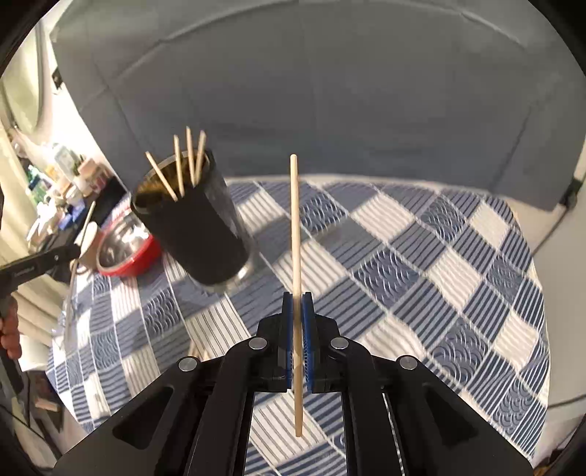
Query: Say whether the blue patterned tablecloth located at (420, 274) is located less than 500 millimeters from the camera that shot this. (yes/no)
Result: yes
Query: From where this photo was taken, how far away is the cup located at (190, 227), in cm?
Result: 21.0 centimeters
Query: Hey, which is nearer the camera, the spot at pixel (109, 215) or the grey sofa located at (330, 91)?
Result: the grey sofa located at (330, 91)
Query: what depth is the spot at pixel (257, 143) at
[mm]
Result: 364 millimeters
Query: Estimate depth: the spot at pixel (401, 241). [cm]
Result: 30.0 centimeters
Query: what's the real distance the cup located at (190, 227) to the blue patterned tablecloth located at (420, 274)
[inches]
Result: 11.3 inches
